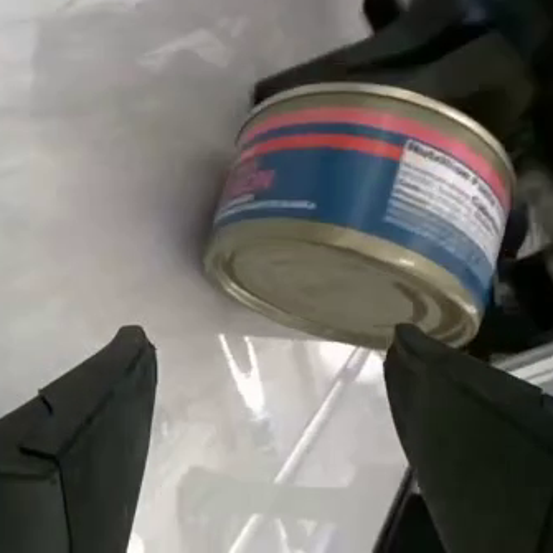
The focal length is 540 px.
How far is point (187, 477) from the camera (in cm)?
16.7
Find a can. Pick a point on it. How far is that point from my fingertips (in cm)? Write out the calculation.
Where the fingertips would meet: pixel (268, 354), depth ~ 11.0 cm
Can: pixel (367, 198), depth ~ 13.0 cm
Ahead = object depth - fingertip depth = 13.0 - 11.0 = 2.0 cm
Right of the fingertips ~ 2.6 cm
Down from the fingertips ~ -3.4 cm
Total distance = sqrt(ahead**2 + right**2 + down**2) = sqrt(2.0**2 + 2.6**2 + (-3.4)**2) = 4.7 cm
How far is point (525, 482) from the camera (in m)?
0.064
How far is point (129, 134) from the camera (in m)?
0.151
